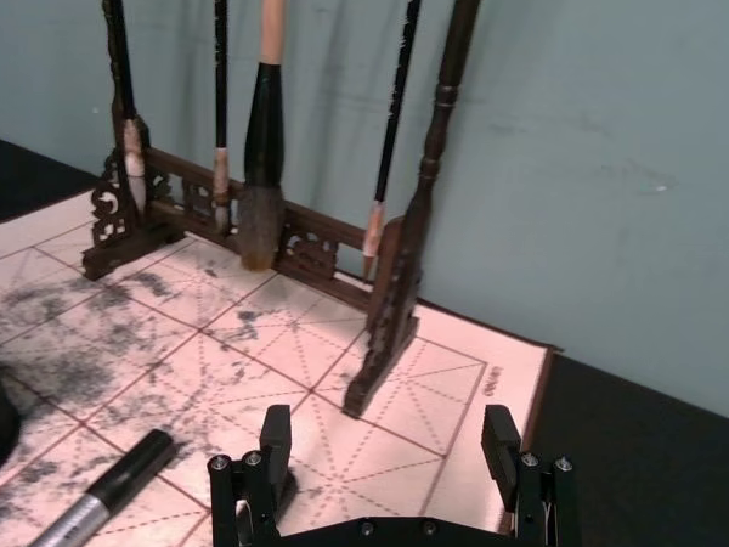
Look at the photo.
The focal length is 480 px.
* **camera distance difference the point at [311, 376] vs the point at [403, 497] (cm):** 6.7
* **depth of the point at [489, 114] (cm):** 34.8
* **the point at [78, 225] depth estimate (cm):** 45.4
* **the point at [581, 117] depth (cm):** 32.4
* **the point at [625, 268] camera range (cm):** 35.4
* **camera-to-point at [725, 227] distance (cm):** 31.7
